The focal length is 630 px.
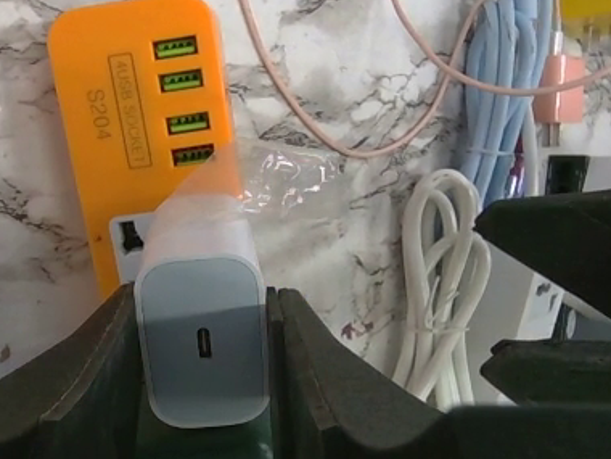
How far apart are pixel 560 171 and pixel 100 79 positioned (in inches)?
14.46

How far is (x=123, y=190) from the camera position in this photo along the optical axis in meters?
0.19

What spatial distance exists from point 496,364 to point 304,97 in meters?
0.15

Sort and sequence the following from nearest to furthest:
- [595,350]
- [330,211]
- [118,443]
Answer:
[118,443]
[595,350]
[330,211]

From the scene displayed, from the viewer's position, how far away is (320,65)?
0.944 ft

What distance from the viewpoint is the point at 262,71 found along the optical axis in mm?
264

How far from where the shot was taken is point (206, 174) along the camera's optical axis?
18.5 centimetres

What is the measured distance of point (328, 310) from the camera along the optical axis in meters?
0.31

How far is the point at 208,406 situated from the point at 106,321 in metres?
0.03

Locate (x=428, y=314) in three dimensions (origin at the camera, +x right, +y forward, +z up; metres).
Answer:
(0.062, 0.329, -0.043)

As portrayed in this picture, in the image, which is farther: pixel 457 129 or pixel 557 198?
pixel 457 129

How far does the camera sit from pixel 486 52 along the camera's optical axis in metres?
0.35

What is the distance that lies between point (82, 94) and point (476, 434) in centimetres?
17.0

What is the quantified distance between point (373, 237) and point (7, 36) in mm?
201

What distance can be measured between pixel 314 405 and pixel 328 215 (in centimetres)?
22.1

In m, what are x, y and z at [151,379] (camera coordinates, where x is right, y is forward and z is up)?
(-0.033, 0.132, -0.032)

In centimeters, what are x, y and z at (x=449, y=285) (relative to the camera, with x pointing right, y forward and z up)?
(7.1, 32.5, -2.8)

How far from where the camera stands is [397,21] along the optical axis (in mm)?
327

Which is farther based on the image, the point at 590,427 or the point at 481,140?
the point at 481,140

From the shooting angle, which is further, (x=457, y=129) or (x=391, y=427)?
(x=457, y=129)

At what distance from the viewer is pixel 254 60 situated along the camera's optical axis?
0.26m

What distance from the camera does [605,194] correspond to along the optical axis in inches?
9.39

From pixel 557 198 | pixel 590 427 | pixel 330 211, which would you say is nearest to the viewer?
pixel 590 427
